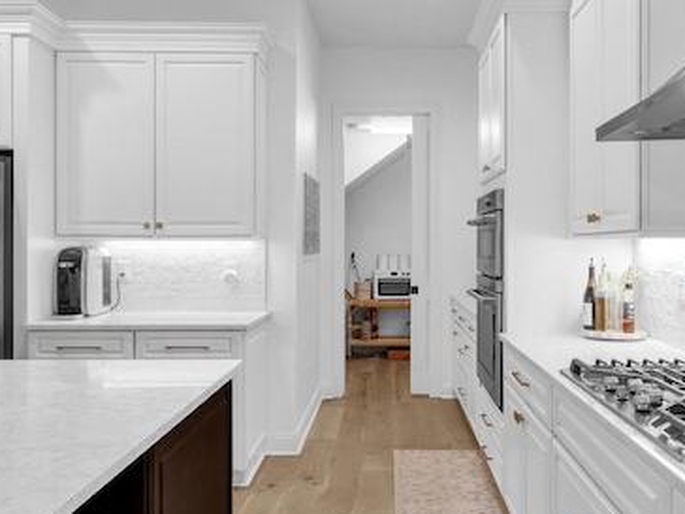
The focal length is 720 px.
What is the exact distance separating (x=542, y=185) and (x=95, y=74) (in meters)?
2.55

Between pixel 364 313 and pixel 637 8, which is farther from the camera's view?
pixel 364 313

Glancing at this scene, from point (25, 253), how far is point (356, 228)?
5282mm

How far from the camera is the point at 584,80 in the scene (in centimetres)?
282

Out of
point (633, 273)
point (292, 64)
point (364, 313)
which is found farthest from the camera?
point (364, 313)

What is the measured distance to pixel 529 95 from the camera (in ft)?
10.8

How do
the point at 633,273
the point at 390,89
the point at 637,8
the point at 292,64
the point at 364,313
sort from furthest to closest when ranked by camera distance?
the point at 364,313
the point at 390,89
the point at 292,64
the point at 633,273
the point at 637,8

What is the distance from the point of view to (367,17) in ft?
16.8

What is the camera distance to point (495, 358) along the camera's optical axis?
11.1ft

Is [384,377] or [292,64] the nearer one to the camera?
[292,64]

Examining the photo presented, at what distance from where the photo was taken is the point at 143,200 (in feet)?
13.6

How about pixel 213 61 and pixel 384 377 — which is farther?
pixel 384 377

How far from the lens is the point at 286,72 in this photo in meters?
4.44

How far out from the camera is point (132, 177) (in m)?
4.14

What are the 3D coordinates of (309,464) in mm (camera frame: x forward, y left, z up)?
(4249, 188, -1213)

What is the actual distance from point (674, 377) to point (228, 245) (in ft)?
9.60

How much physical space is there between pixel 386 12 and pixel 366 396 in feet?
10.0

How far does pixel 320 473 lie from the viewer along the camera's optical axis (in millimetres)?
4077

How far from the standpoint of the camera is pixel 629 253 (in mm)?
3200

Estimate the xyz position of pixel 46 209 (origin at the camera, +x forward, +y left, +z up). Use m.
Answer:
(4.03, 1.61, 0.26)

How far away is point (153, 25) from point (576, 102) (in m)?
2.42

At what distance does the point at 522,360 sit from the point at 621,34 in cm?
123

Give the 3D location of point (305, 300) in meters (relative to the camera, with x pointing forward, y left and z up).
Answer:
(4.79, 0.24, -0.29)
